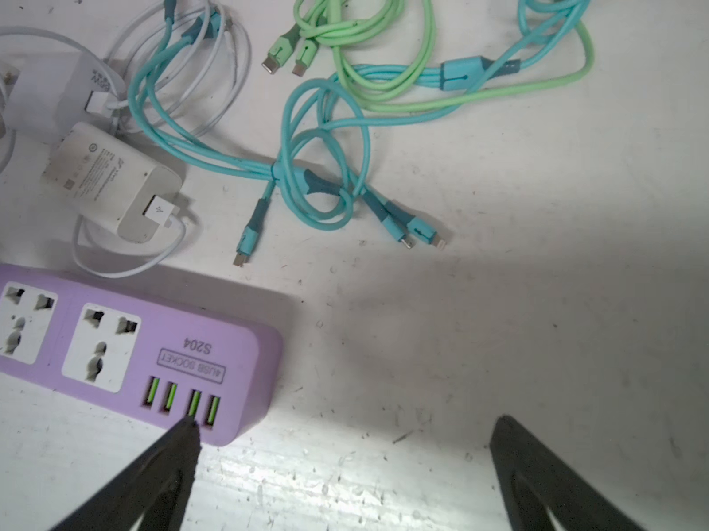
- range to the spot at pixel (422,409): 15 centimetres.
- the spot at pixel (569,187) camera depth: 16 centimetres.
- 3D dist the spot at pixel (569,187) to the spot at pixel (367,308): 12 centimetres.
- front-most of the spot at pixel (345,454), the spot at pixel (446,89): The spot at pixel (345,454).
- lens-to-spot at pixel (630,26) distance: 17 centimetres.
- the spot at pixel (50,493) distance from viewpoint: 16 centimetres.
